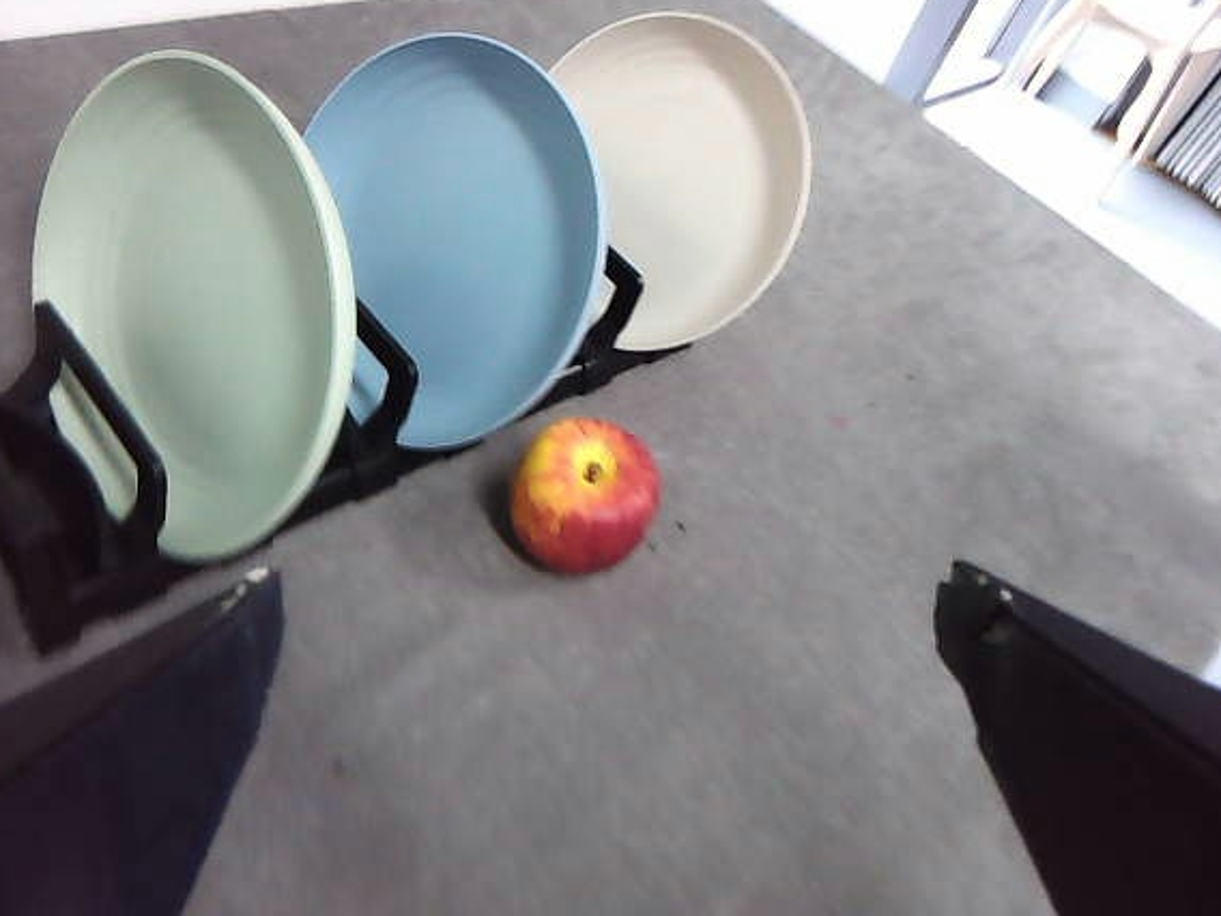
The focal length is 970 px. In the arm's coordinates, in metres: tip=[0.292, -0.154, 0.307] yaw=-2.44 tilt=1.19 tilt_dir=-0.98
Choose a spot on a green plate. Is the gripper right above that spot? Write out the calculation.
Green plate: at (188, 293)
Spot straight below the gripper: below the picture
Gap right in the picture ≈ -0.145 m
Gap up in the picture ≈ 0.279 m
Picture right, in the arm's axes = (cos(yaw), sin(yaw)) = (cos(-2.44), sin(-2.44)) = (-0.764, -0.645)
Picture up, in the arm's axes = (-sin(yaw), cos(yaw)) = (0.645, -0.764)
Move = gap right × picture right + gap up × picture up = -0.145 × (-0.764, -0.645) + 0.279 × (0.645, -0.764) = (0.291, -0.120) m
New position = tip + move = (0.292, -0.154) + (0.291, -0.120) = (0.583, -0.274) m
Length of the move = √(0.291² + (-0.120)²) = 0.315 m
Lined up (within 0.02 m)? 0.315 ≥ 0.02, so no
